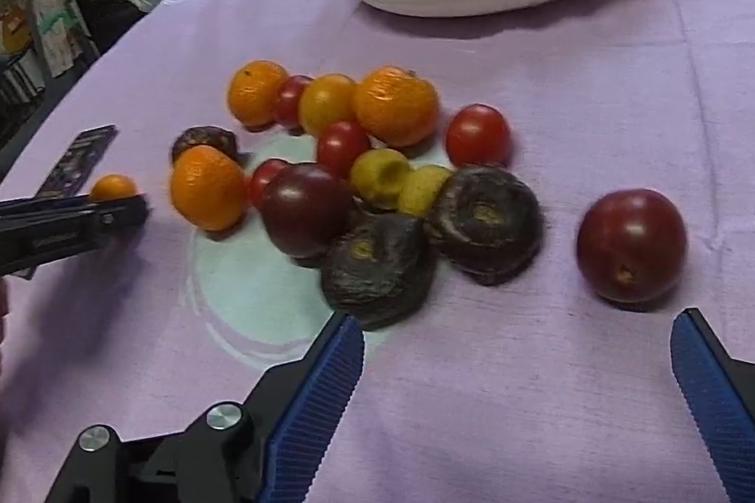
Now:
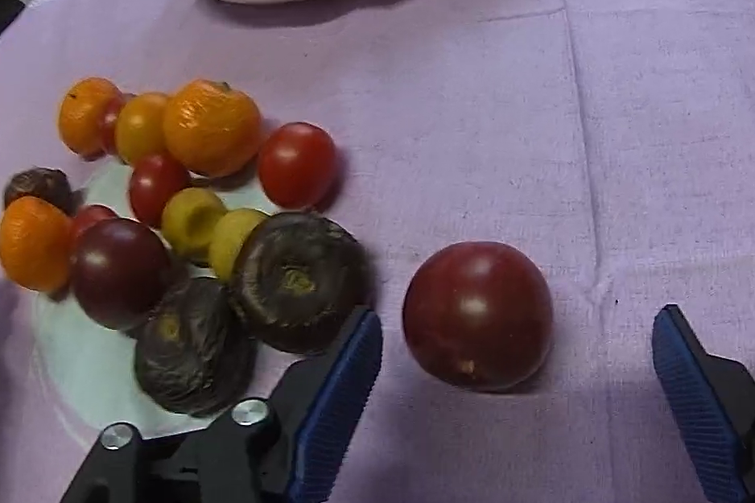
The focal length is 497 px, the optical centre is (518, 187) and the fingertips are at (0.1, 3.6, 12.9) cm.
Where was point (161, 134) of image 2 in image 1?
[350, 106]
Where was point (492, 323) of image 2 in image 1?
[647, 242]
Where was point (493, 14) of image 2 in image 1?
[627, 41]
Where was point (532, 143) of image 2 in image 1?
[664, 137]
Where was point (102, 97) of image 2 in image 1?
[276, 77]
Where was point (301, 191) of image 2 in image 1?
[482, 157]
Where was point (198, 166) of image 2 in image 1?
[385, 134]
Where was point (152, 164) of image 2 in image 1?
[340, 129]
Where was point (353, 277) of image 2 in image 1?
[530, 218]
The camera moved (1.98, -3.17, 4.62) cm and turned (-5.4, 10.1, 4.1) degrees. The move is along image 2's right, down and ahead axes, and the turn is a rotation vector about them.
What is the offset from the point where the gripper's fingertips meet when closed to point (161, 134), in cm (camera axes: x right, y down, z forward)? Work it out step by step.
Match in image 1: (350, 106)
Lens distortion: too large to triangulate
Estimated depth ≈ 16.6 cm
Right of the camera ≈ -14.8 cm
Down from the camera ≈ -2.2 cm
From the fingertips = (right, down, depth) - fingertips = (-14.8, -2.2, 16.6) - (0.1, 3.6, 12.9) = (-14.9, -5.8, 3.7) cm
If I closed now, would that point be between the fingertips? no
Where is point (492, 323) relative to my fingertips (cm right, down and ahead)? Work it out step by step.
Match in image 1: (647, 242)
Lens distortion: small
With the camera's turn undone = (647, 242) rotated by (5.4, -10.1, -4.1) degrees = (558, 188)
Shift in y = 188 - 323 = -135 px
Pixels from centre = 188 - 187 = 1 px
Depth = (focal length * move down - pixels from centre * move ahead) / shift = (497 * (-3.17) - 1 * 4.62) / (-135) = (-1575.49 - 4.62) / (-135) = -1580.11 / (-135) = 11.7 cm
Right of the camera = (x - centre x) * depth / focal length = (492 - 518) * 11.7 / 497 = -0.6 cm
Down from the camera = (y - centre y) * depth / focal length = (323 - 187) * 11.7 / 497 = 3.2 cm
From the fingertips = (right, down, depth) - fingertips = (-0.6, 3.2, 11.7) - (0.1, 3.6, 12.9) = (-0.7, -0.4, -1.2) cm
If I closed now, would that point be between the fingertips? yes
